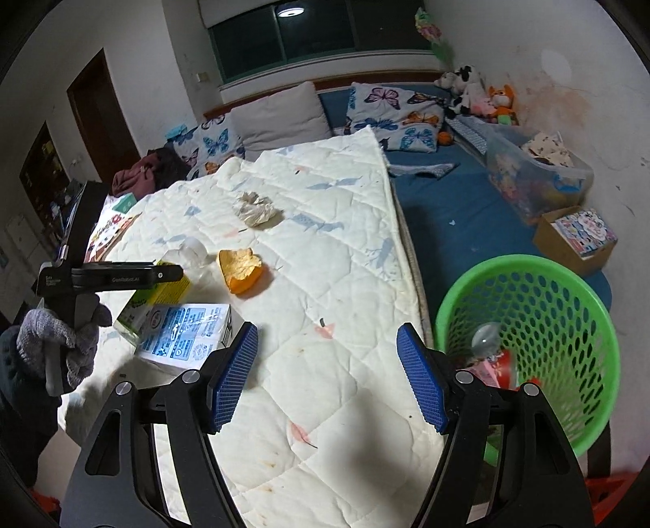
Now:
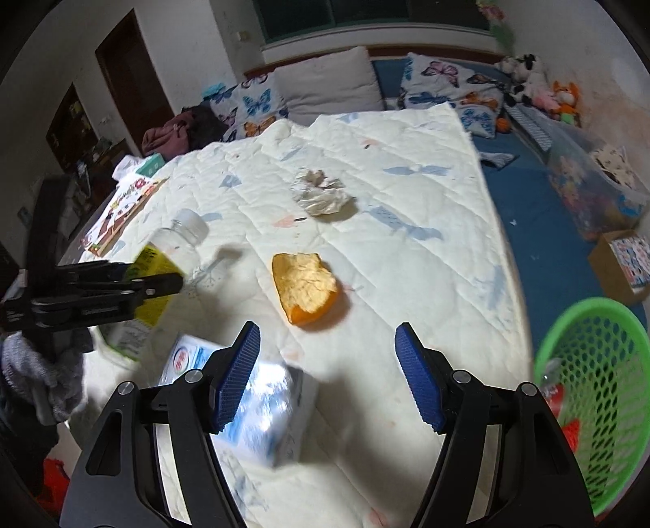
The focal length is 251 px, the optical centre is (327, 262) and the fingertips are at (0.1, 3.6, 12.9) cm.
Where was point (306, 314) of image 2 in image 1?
[239, 282]
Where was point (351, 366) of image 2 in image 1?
[272, 314]
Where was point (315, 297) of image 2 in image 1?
[246, 272]
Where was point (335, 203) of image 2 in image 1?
[264, 214]
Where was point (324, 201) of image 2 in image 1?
[256, 213]
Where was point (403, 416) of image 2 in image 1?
[309, 345]
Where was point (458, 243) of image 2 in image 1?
[355, 228]
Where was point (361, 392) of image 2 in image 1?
[279, 330]
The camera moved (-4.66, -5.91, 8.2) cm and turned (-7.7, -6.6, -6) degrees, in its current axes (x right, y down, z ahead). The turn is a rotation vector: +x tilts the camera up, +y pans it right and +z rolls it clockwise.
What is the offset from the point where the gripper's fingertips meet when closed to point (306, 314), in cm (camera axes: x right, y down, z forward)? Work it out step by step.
In image 1: (239, 282)
Lens distortion: small
With the camera's turn undone = (239, 282) rotated by (7.7, 6.6, 6) degrees = (270, 241)
Parallax in y = 241 - 314 = -73 px
Pixels from centre = 241 - 262 = -21 px
Depth = (focal length × move down - pixels from centre × move ahead) / parallax = (251 × (-5.91) - (-21) × 8.2) / (-73) = (-1483.41 - (-172.2)) / (-73) = -1311.21 / (-73) = 18.0 cm
Right of the camera = (x - centre x) × depth / focal length = (306 - 327) × 18.0 / 251 = -1.5 cm
Down from the camera = (y - centre y) × depth / focal length = (314 - 262) × 18.0 / 251 = 3.7 cm
From the fingertips = (right, down, depth) - fingertips = (-1.5, 3.7, 18.0) - (0.1, 3.6, 12.9) = (-1.6, 0.1, 5.1) cm
Would the fingertips close on that exact spot? no
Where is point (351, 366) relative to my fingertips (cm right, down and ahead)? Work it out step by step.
In image 1: (272, 314)
Lens distortion: small
With the camera's turn undone = (272, 314) rotated by (7.7, 6.6, 6) degrees = (299, 275)
Parallax in y = 275 - 366 = -91 px
Pixels from centre = 275 - 262 = 13 px
Depth = (focal length × move down - pixels from centre × move ahead) / parallax = (251 × (-5.91) - 13 × 8.2) / (-91) = (-1483.41 - 106.6) / (-91) = -1590.01 / (-91) = 17.5 cm
Right of the camera ≈ 1.8 cm
Down from the camera ≈ 7.8 cm
From the fingertips = (right, down, depth) - fingertips = (1.8, 7.8, 17.5) - (0.1, 3.6, 12.9) = (1.7, 4.2, 4.6) cm
Would the fingertips close on that exact spot? no
